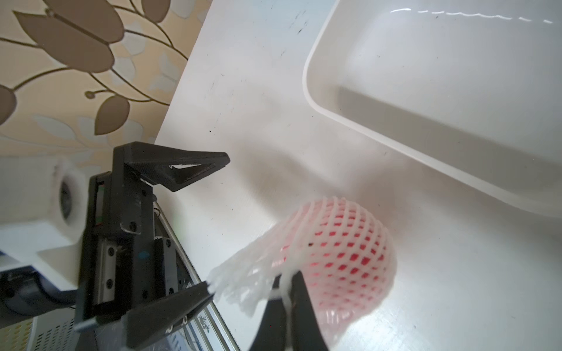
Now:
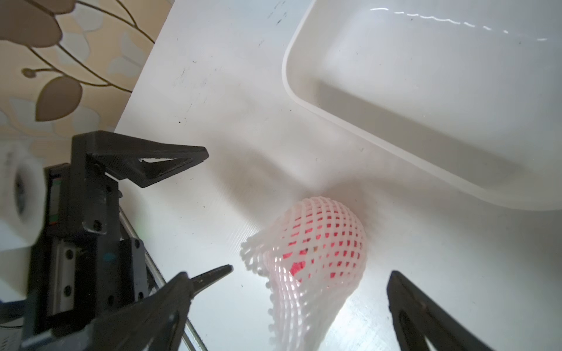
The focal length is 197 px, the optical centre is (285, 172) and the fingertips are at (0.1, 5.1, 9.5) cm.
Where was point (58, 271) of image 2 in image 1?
[102, 266]
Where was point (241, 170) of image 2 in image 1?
[267, 174]
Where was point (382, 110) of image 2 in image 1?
[406, 113]
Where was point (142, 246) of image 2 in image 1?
[175, 245]
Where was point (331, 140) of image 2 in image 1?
[353, 144]
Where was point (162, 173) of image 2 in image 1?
[189, 178]
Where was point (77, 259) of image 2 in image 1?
[118, 255]
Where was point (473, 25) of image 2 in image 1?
[507, 17]
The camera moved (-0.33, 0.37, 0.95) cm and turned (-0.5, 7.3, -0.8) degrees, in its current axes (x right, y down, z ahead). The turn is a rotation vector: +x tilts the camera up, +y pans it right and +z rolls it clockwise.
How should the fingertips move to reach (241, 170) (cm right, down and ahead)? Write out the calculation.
In image 1: (267, 174)
Lens distortion: small
Without the rotation = (267, 174) rotated by (0.5, -7.3, 0.8) degrees = (241, 172)
Parallax in y = 172 − 170 = 2 px, too small to triangulate
Depth ≈ 28.3 cm
Right of the camera = (x − centre x) × depth ÷ focal length = (241 − 285) × 28.3 ÷ 197 = -6.3 cm
Down from the camera = (y − centre y) × depth ÷ focal length = (170 − 172) × 28.3 ÷ 197 = -0.3 cm
From the fingertips = (right, down, depth) − fingertips = (-6.3, -0.3, 28.3) − (0.1, 5.1, 9.5) = (-6.4, -5.4, 18.8) cm
Would the fingertips close on that exact spot? no
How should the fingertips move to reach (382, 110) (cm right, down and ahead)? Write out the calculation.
In image 1: (406, 113)
Lens distortion: small
Without the rotation = (406, 113) rotated by (0.5, -7.3, 0.8) degrees = (375, 116)
Parallax in x = 375 − 382 = -7 px, too small to triangulate
Depth ≈ 21.1 cm
Right of the camera ≈ 10.4 cm
Down from the camera ≈ -6.1 cm
From the fingertips = (right, down, depth) − fingertips = (10.4, -6.1, 21.1) − (0.1, 5.1, 9.5) = (10.3, -11.2, 11.6) cm
Would the fingertips close on that exact spot? no
